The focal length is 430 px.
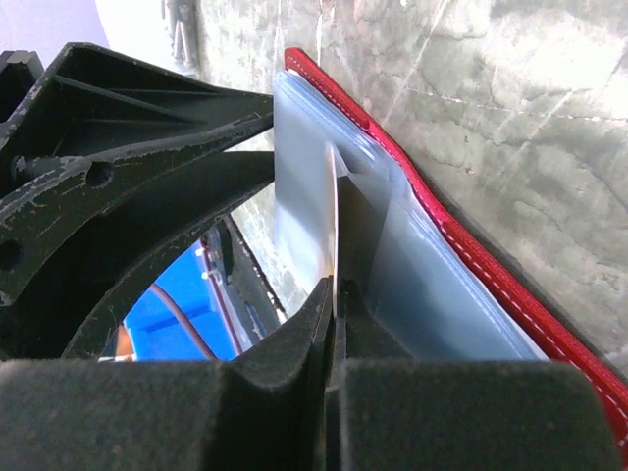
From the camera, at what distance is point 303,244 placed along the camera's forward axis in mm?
185

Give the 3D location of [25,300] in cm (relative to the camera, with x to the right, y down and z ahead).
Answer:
(-8.9, 2.0, 14.1)

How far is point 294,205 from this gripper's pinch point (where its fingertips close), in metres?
0.045

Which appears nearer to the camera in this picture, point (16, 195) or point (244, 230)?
point (16, 195)

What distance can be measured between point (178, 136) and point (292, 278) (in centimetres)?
12.2

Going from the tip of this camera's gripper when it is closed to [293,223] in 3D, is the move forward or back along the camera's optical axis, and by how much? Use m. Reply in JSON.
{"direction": "forward", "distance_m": 0.036}

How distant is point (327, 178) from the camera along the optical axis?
0.144m

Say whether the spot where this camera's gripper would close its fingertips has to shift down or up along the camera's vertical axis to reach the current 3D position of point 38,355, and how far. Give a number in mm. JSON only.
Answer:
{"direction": "down", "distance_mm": 20}

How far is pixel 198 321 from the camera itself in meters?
0.608

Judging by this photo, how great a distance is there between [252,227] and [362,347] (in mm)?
229

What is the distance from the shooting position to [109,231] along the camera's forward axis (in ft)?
0.559

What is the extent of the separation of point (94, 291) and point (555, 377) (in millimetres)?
156

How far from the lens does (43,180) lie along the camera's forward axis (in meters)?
0.119

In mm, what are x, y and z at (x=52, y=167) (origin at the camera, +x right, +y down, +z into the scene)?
(-72, -19, 125)

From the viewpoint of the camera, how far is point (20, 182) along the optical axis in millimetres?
127

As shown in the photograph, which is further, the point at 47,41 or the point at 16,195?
the point at 47,41

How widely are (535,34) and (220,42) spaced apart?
217 millimetres

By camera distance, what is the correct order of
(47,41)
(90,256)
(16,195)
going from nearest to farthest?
(16,195)
(90,256)
(47,41)

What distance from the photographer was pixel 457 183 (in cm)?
10.1

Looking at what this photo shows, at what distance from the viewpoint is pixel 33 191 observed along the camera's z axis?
11.6 centimetres

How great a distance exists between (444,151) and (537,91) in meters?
0.030

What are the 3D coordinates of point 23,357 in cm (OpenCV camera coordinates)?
(-8.9, 3.8, 14.0)

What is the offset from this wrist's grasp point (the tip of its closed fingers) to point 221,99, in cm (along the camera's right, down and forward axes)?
(-4.6, -7.2, 2.3)

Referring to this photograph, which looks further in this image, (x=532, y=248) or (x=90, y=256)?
(x=90, y=256)

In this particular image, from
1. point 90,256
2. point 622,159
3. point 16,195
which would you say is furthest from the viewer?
point 90,256

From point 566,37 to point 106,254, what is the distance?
15.8 centimetres

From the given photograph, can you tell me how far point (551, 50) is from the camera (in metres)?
0.069
